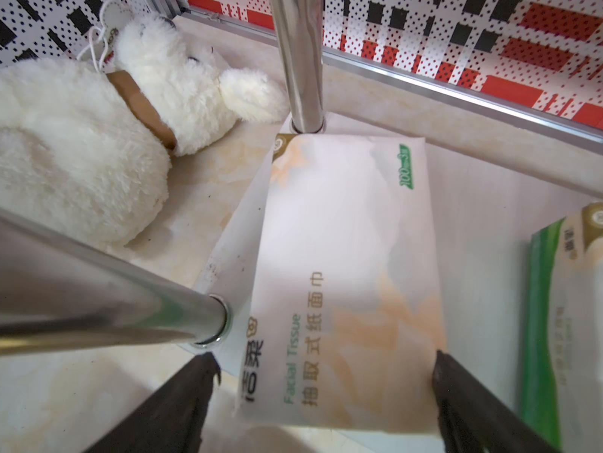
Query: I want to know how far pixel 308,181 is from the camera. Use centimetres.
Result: About 13.1 centimetres.
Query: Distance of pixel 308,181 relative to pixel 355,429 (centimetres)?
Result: About 10.1 centimetres.
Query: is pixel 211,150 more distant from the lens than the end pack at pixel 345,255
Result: Yes.
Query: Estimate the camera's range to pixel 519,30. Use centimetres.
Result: About 26.7 centimetres.
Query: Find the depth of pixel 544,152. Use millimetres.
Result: About 265 millimetres.
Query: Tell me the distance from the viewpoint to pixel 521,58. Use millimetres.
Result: About 288 millimetres.
